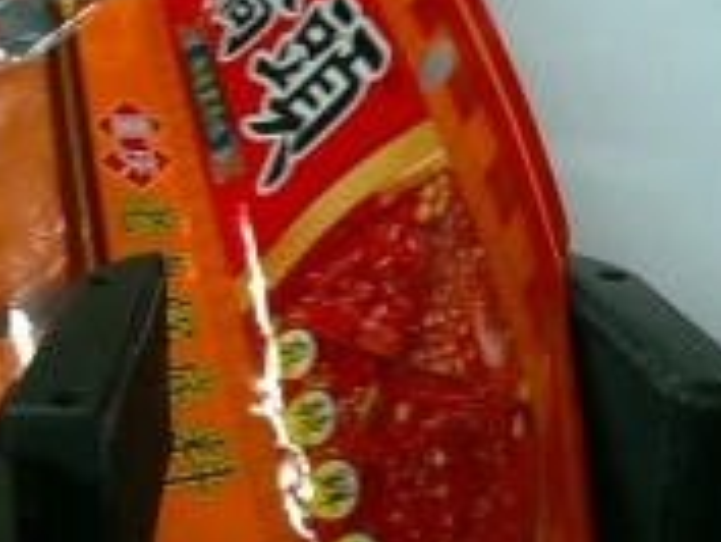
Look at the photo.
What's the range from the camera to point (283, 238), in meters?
0.148 meters
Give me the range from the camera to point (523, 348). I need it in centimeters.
11.5 centimeters
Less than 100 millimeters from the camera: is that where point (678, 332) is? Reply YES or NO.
YES
